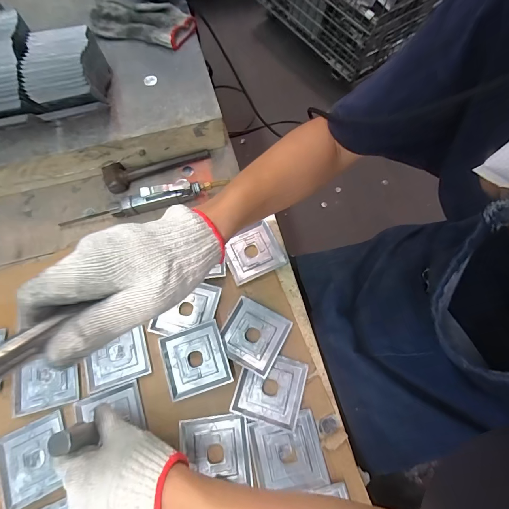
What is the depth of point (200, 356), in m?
0.435
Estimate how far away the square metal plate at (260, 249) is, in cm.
50.5
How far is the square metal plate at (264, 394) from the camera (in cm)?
43.3
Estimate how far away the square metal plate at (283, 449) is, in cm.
40.8
